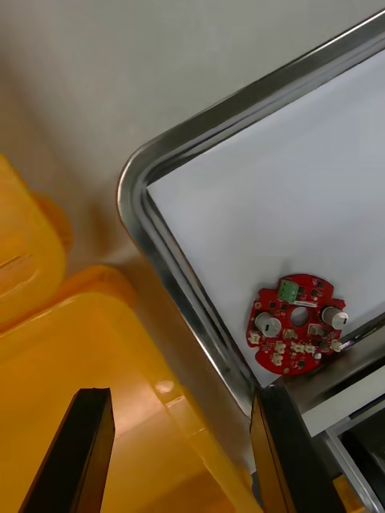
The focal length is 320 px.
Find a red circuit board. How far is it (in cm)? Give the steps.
Location: (297, 349)
Opposite edges: (286, 374), (304, 274)
Size in pixels = sqrt((304 - 286)^2 + (374 - 274)^2) = 102 px
Actual size: about 9.1 cm
Distance from the camera = focal length * actual size / size in pixels = 320 * 9.1 / 102 = 28.5 cm
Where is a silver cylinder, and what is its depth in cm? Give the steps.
Location: (265, 323)
Opposite edges: (258, 315), (278, 334)
Size in pixels = sqrt((278 - 258)^2 + (334 - 315)^2) = 28 px
Actual size: about 2.1 cm
Distance from the camera = focal length * actual size / size in pixels = 320 * 2.1 / 28 = 24.0 cm
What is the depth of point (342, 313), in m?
0.261
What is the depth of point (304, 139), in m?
0.234
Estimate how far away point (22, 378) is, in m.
0.245
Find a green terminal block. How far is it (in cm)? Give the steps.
Location: (286, 291)
Opposite edges: (285, 300), (291, 281)
Size in pixels = sqrt((291 - 285)^2 + (300 - 281)^2) = 20 px
Actual size: about 1.6 cm
Distance from the camera = focal length * actual size / size in pixels = 320 * 1.6 / 20 = 25.6 cm
